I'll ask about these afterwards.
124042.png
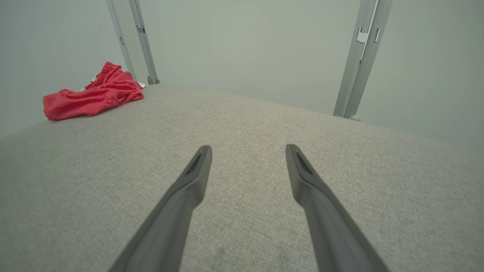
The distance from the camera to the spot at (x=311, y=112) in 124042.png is 39cm.
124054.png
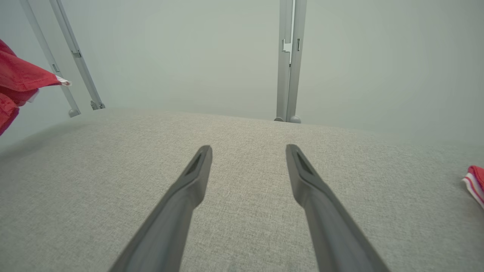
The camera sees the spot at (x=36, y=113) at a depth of 78cm.
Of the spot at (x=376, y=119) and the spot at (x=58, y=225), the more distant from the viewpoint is the spot at (x=376, y=119).
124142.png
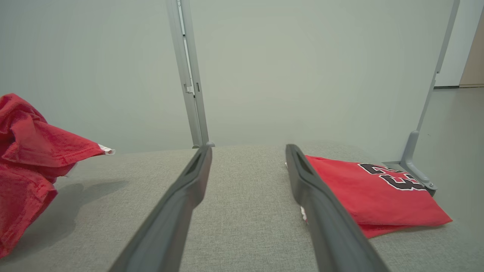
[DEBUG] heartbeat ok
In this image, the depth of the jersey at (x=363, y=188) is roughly 28cm.
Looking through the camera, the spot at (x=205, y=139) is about 84cm away.
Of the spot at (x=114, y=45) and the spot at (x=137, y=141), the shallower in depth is the spot at (x=114, y=45).
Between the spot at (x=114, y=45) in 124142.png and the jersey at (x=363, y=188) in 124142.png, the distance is 87cm.
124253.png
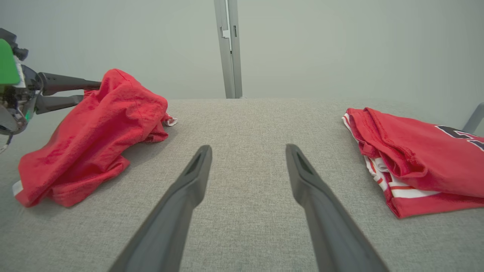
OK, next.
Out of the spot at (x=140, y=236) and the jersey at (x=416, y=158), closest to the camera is the spot at (x=140, y=236).
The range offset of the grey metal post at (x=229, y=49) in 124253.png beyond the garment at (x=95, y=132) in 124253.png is 47cm.
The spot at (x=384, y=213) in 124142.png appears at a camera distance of 24cm.
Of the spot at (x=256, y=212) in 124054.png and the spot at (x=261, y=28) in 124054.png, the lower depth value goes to the spot at (x=256, y=212) in 124054.png.
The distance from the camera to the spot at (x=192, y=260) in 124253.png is 17cm.
